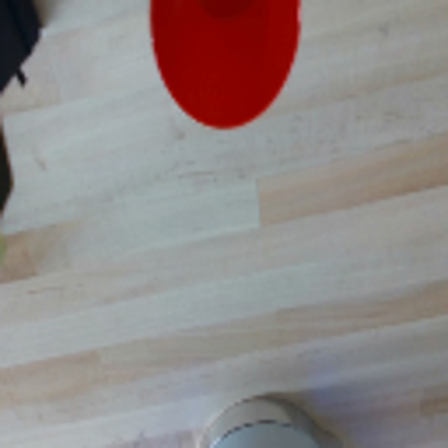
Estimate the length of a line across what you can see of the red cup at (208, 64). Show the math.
True size ≈ 6.9 cm
Opposite edges: (159, 64), (292, 64)
Apparent size = 292 − 159 = 133 px
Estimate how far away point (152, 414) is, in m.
0.442
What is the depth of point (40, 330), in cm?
39.2
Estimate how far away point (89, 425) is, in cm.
44.6
